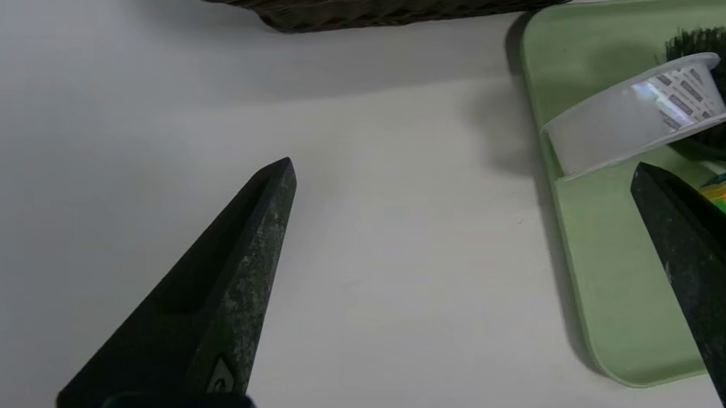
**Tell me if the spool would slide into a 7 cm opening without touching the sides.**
yes

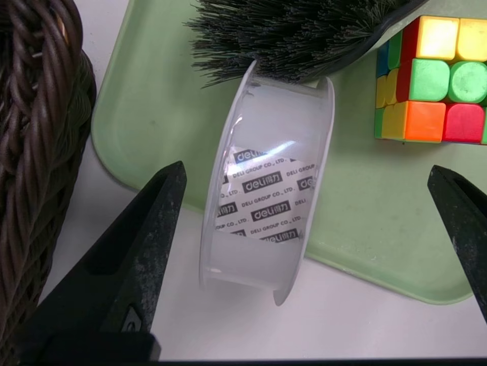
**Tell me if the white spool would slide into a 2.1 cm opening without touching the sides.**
no

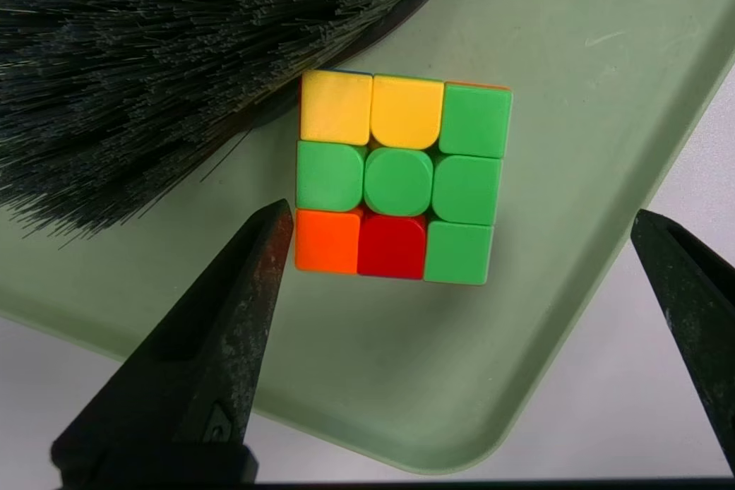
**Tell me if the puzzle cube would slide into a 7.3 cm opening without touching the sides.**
yes

